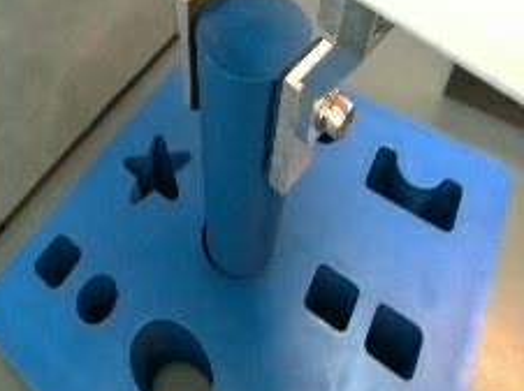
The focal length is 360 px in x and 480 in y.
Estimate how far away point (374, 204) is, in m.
0.210
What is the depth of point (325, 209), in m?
0.211
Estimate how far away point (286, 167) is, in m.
0.129
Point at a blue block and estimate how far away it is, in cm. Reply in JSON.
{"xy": [353, 352], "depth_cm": 17.2}
